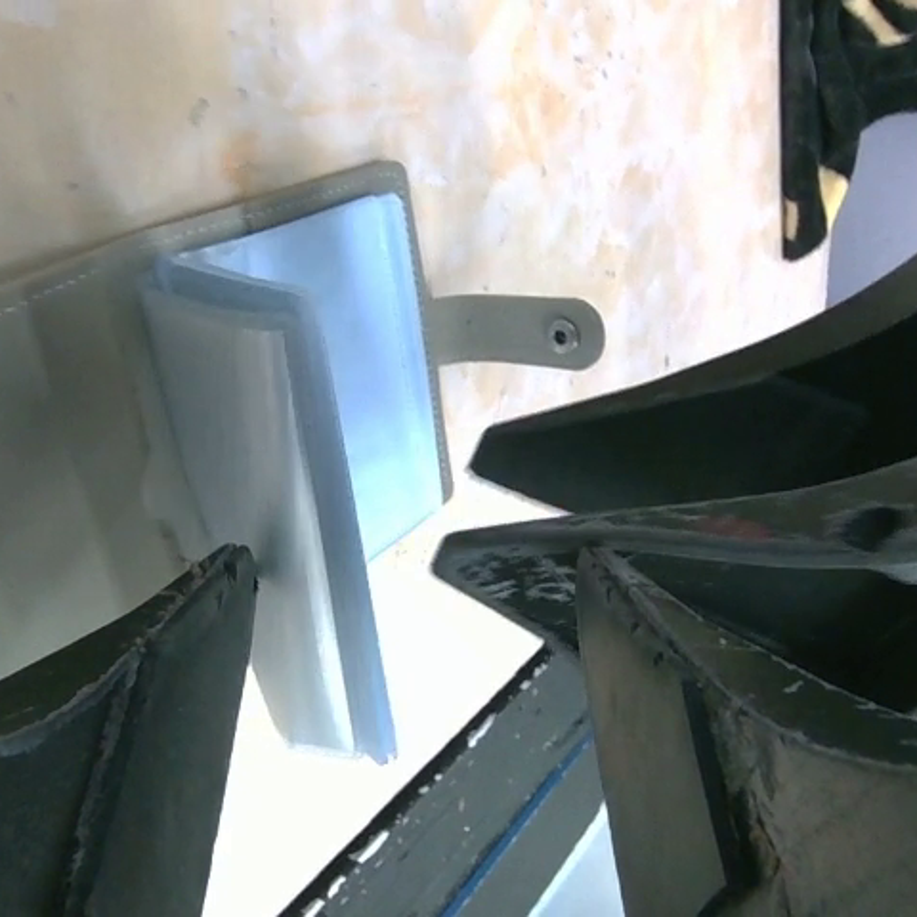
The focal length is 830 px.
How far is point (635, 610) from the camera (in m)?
0.112
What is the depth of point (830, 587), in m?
0.135
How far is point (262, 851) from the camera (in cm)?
23.5
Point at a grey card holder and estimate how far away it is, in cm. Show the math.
Position in the image: (63, 457)
Opposite edges: (158, 227), (366, 755)
Apparent size = sqrt((366 - 158)**2 + (755 - 227)**2) = 567 px
True size ~ 11.7 cm
Depth = focal length * true size / apparent size = 830 * 11.7 / 567 = 17.1 cm
